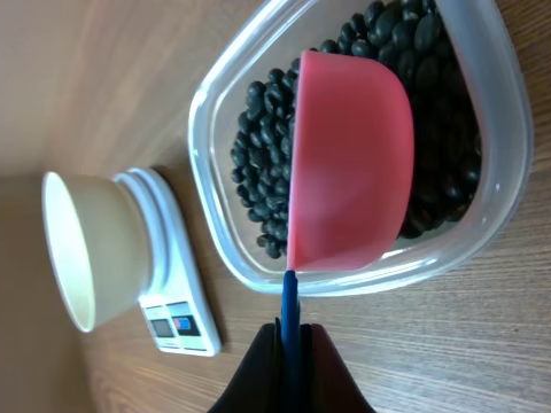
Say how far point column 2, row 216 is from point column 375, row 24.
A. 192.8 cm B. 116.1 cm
B
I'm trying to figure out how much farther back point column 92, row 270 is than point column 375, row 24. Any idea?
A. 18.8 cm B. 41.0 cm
A
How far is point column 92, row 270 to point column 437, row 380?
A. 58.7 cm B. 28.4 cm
B
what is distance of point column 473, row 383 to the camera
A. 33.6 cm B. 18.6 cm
B
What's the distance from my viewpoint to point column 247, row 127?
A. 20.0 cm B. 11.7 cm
A
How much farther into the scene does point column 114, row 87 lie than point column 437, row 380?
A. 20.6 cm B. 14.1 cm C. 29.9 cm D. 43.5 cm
C
